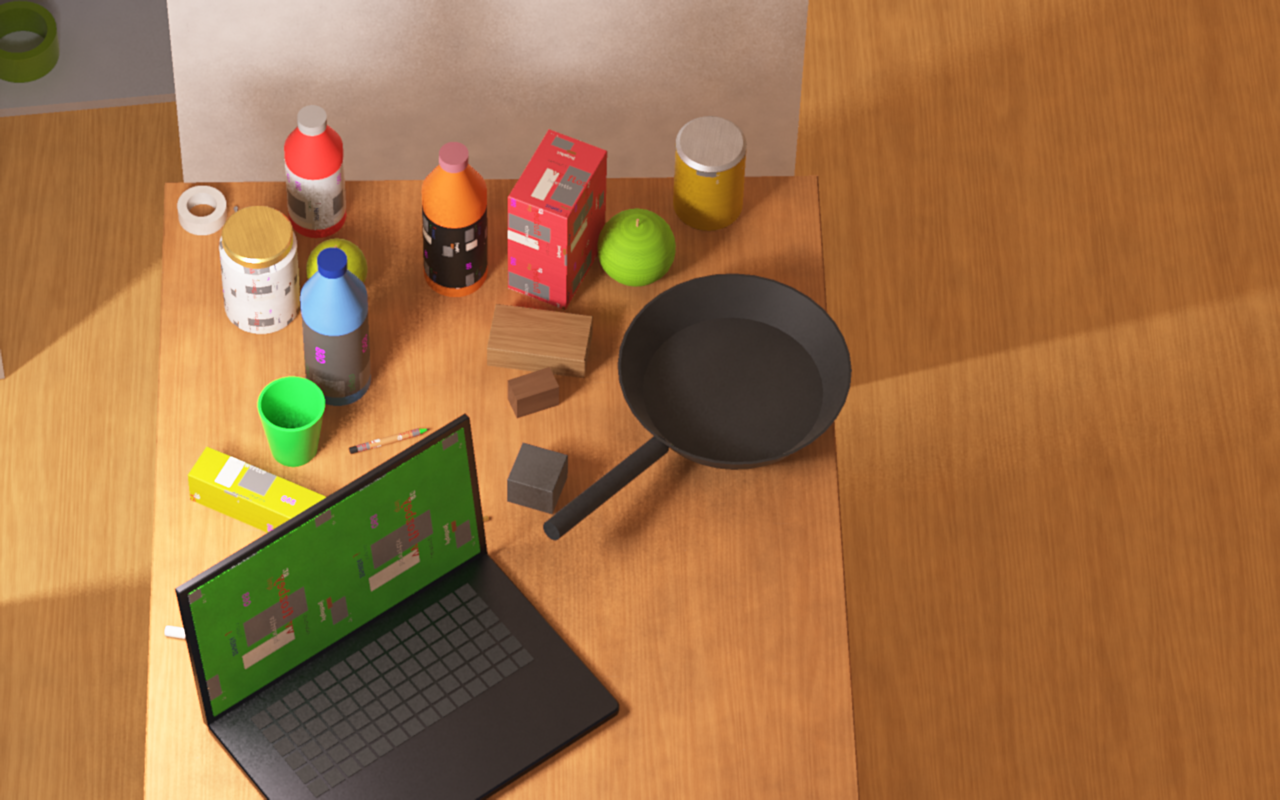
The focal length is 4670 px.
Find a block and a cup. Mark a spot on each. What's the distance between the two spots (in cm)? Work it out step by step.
Block: at (533, 392), depth ≈ 476.8 cm
Cup: at (292, 419), depth ≈ 475.9 cm
Offset in the image plane ≈ 24.7 cm
Depth offset = 476.8 − 475.9 = 0.9 cm
Total distance = √(offset in the image plane² + depth offset²) = √(24.7² + 0.9²) = 24.7 cm
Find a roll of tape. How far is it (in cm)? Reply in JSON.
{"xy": [202, 198], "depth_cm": 493.0}
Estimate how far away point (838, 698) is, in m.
4.605
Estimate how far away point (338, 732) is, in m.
4.555
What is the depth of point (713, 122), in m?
4.876
